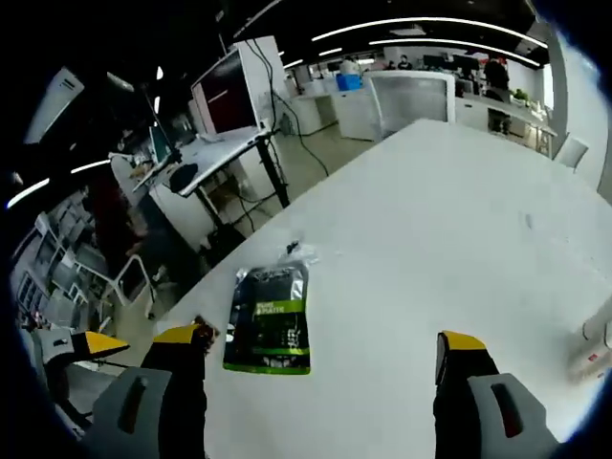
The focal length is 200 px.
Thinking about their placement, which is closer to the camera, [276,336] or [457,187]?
[276,336]

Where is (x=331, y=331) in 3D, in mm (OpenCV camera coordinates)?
(14, 101, 208)

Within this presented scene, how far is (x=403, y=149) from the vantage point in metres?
0.485

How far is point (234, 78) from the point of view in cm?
33.7

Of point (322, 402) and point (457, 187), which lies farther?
point (457, 187)

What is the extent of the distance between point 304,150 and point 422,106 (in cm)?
222.3

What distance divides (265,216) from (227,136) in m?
1.245

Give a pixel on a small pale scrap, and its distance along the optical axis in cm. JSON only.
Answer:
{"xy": [294, 251], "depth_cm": 30.6}

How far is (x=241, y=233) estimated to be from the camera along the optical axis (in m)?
1.509

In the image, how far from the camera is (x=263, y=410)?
0.152 m

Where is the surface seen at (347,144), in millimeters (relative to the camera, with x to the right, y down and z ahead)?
(395, -1300, 2535)

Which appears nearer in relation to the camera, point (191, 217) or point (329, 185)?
point (329, 185)

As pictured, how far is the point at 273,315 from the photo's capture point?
9.28 inches

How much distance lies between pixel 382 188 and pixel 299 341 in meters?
0.306

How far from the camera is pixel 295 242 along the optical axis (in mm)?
321

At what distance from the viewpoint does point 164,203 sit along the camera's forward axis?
1161 mm

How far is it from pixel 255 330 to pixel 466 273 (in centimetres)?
27.6

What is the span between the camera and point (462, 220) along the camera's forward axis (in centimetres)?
26.6
